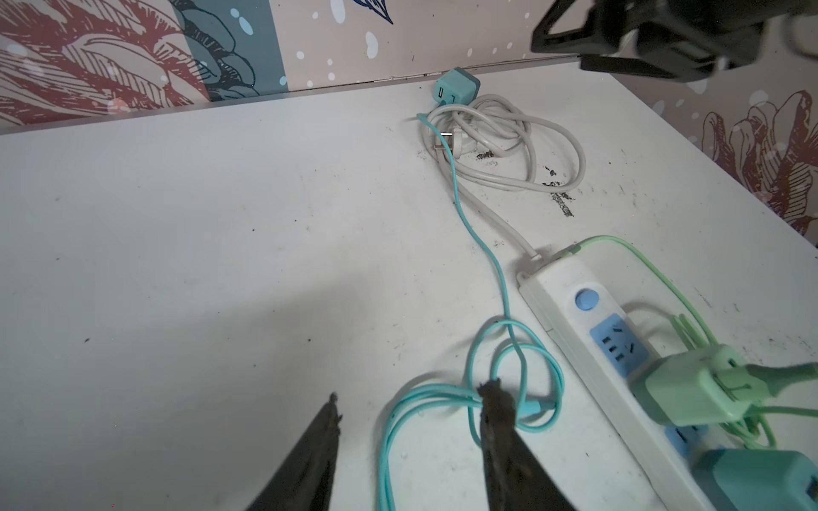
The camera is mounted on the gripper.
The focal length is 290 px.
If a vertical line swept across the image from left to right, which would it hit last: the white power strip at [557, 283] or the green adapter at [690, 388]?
the green adapter
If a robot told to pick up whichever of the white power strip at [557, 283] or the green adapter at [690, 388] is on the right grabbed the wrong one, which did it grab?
the white power strip
